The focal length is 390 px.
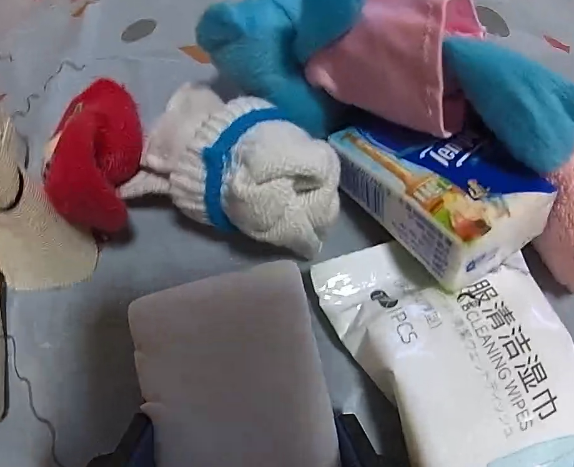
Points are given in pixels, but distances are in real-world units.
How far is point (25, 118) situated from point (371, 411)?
264mm

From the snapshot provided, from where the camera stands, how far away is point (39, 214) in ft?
0.377

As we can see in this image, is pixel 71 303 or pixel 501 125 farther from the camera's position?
pixel 71 303

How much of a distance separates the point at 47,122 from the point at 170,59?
86 millimetres

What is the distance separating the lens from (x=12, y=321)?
14.0 centimetres

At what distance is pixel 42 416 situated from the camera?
0.395 ft

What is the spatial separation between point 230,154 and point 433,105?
6.6cm

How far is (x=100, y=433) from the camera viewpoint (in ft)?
0.385

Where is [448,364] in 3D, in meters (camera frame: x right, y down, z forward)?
(0.048, 0.035, 0.100)

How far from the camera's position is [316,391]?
10.1 cm

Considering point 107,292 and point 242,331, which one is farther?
point 107,292

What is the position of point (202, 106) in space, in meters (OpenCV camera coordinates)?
(-0.035, -0.056, 0.158)

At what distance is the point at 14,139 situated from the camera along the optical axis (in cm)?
17.6

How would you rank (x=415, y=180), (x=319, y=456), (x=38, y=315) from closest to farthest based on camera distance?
(x=319, y=456)
(x=415, y=180)
(x=38, y=315)

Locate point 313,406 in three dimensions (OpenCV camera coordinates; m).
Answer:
(0.008, 0.048, 0.099)

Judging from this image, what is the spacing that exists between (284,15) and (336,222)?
86 millimetres

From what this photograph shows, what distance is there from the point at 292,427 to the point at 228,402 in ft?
0.065

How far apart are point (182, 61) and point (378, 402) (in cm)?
20.9

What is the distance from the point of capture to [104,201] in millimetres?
119

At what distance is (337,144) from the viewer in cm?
14.4

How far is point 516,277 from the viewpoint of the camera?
0.375 ft

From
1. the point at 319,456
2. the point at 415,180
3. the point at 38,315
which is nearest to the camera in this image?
the point at 319,456

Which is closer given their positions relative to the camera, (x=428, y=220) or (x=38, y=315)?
(x=428, y=220)
